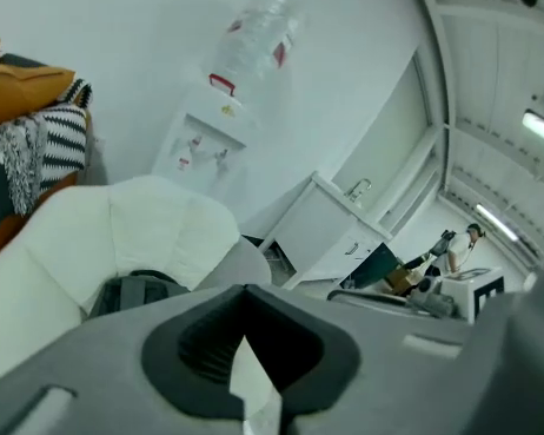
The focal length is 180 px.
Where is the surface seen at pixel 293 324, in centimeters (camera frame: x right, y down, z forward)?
(1.0, 4.6, 7.3)

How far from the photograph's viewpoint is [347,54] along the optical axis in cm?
85.2

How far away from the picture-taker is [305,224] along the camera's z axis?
134.4 cm

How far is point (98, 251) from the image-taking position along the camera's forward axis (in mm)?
341

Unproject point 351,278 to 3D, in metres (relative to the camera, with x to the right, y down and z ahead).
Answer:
(0.957, 0.736, 2.058)

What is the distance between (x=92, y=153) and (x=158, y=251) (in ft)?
2.178

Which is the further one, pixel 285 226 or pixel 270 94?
pixel 285 226

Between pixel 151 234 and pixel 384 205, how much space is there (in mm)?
2996

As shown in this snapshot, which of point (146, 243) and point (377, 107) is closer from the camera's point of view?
point (146, 243)

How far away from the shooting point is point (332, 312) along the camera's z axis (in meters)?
0.076

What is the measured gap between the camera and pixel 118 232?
39.2 cm

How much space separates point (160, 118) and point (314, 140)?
96.3 cm

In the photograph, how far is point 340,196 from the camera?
45.30 inches

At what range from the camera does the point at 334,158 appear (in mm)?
1365

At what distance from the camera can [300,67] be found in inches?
31.45

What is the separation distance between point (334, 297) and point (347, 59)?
1363 mm

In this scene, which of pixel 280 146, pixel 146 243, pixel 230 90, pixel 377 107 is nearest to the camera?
pixel 146 243

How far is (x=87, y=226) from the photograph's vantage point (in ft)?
1.019

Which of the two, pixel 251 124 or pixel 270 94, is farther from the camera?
pixel 270 94

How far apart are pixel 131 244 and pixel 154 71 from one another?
0.729m

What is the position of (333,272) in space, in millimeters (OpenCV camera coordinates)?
(556, 496, 1564)

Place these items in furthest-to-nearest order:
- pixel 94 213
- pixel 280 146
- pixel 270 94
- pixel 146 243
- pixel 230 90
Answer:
pixel 280 146
pixel 270 94
pixel 230 90
pixel 146 243
pixel 94 213

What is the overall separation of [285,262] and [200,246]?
102.9cm
